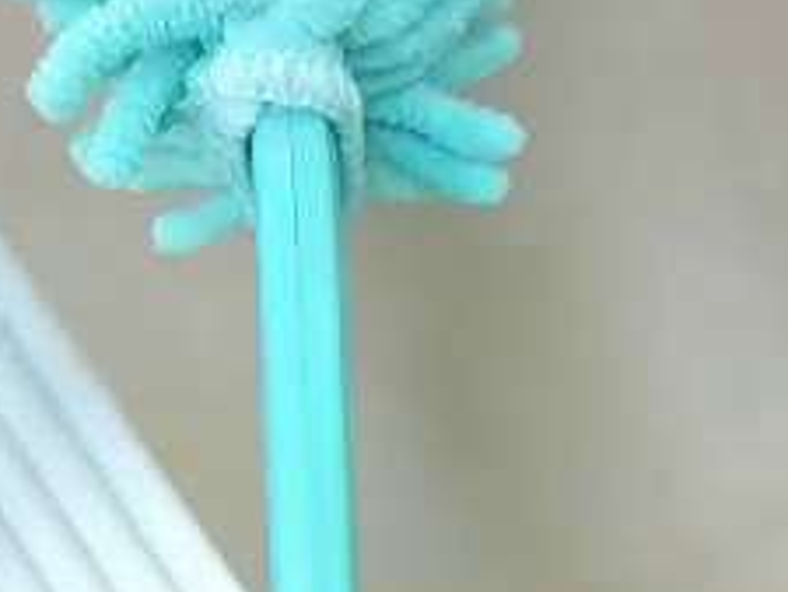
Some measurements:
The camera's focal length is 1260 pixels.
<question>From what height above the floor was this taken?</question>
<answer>~447 mm.</answer>
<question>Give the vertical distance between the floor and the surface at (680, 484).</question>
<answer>~0 mm.</answer>
